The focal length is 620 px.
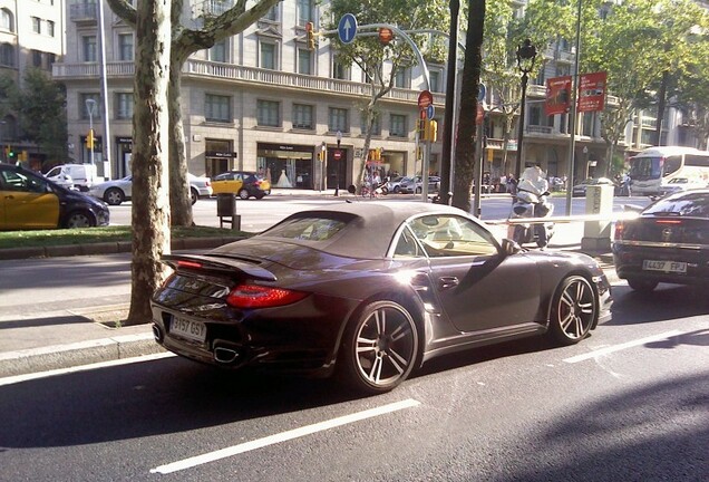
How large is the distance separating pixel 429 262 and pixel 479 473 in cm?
198

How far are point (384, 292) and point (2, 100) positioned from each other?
5559 cm

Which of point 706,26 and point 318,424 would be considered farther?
point 706,26

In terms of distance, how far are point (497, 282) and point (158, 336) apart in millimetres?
2840

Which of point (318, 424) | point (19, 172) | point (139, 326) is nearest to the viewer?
point (318, 424)

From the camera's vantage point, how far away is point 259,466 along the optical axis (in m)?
3.42

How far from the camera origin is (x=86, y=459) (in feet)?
11.4

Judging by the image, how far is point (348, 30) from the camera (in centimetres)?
2069

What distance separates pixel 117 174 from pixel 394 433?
137ft

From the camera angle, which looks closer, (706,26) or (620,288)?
(620,288)

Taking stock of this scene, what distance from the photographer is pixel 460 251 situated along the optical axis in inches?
215

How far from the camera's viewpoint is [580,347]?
19.8 feet

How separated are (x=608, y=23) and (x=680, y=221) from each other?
41.5 meters

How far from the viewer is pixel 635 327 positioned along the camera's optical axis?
6965mm

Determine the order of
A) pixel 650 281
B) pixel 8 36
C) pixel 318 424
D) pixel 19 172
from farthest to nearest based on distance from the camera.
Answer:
1. pixel 8 36
2. pixel 19 172
3. pixel 650 281
4. pixel 318 424

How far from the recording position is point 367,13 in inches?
1462

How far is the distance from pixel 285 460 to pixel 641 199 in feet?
143

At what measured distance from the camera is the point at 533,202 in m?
12.8

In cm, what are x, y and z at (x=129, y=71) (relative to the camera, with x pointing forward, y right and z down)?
(4088, -1470, -1105)

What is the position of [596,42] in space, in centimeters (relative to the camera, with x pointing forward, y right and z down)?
(4356, 1691, -1380)

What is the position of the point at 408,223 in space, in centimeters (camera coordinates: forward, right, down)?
(516, 45, -14)

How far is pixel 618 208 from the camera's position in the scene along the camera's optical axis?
3045 cm

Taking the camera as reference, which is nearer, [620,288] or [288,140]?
[620,288]
